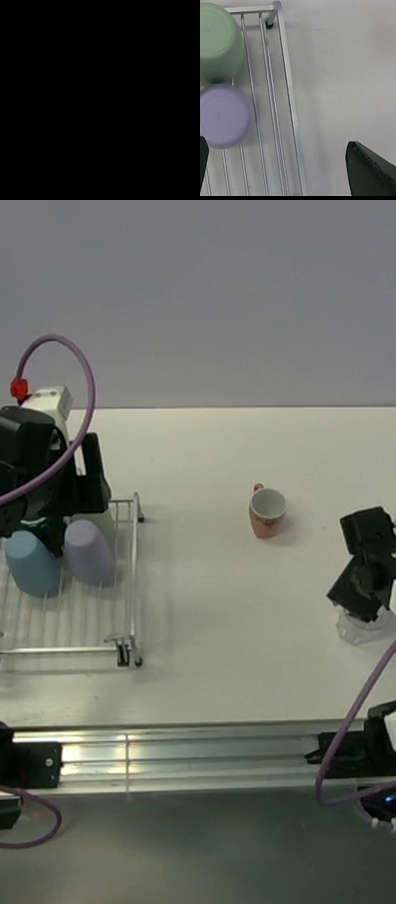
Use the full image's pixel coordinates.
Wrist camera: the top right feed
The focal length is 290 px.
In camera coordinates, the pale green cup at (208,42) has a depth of 265mm.
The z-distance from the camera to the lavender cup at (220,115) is 261mm.
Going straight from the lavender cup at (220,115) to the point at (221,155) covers 167mm.
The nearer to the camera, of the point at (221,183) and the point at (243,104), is the point at (243,104).
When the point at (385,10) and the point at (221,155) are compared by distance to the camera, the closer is the point at (221,155).
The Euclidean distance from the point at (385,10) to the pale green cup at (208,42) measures 327mm.
